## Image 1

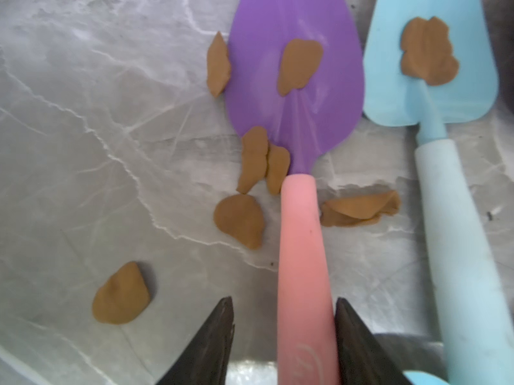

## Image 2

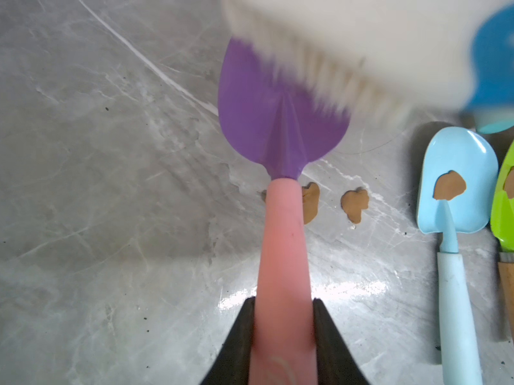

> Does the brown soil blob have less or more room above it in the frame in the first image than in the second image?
less
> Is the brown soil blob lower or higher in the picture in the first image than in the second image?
higher
